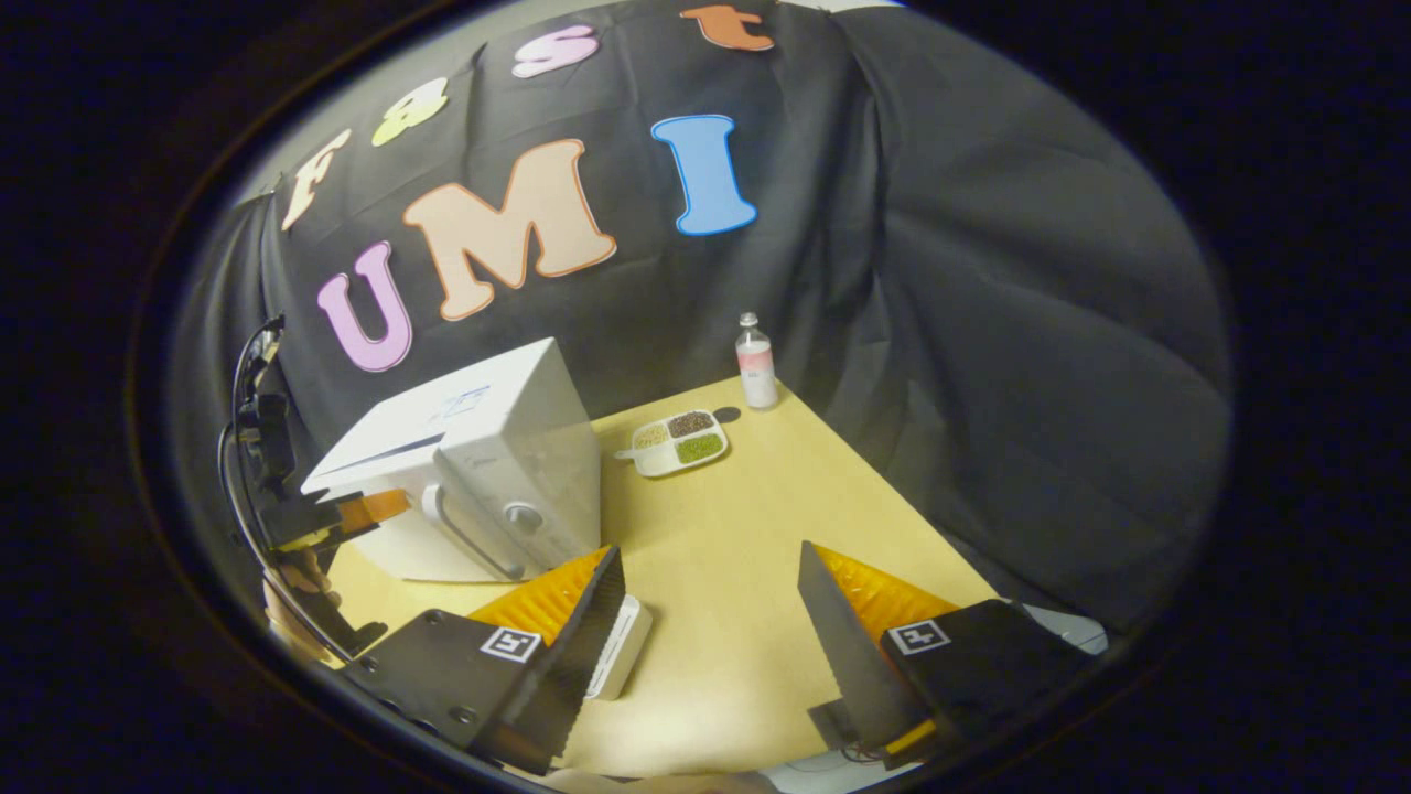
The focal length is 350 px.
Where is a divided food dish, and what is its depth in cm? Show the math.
Location: (675, 440)
Endpoints: (629, 458), (723, 429)
Size in pixels = √((723 − 629)² + (458 − 429)²) = 98 px
Actual size ≈ 17.1 cm
Distance from the camera = focal length × actual size / size in pixels = 350 × 17.1 / 98 = 61.1 cm
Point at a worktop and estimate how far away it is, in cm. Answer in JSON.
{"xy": [750, 553], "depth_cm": 38.1}
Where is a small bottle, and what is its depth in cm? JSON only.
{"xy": [756, 365], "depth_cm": 60.3}
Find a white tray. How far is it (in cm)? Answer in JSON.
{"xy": [620, 650], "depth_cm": 24.6}
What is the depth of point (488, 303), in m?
0.55
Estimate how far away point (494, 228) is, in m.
0.48
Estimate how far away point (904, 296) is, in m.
0.73
